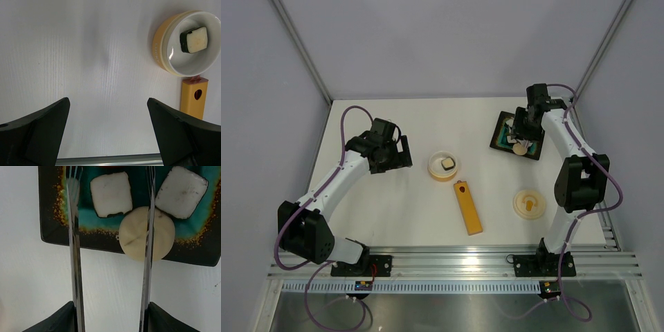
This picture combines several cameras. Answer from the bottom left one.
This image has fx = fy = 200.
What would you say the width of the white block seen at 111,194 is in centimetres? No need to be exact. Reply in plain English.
A gripper closing on the white block seen at 111,194 needs an opening of about 4 centimeters.
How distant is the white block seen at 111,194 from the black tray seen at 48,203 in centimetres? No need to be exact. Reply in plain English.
The 3D distance between the black tray seen at 48,203 and the white block seen at 111,194 comes to 7 centimeters.
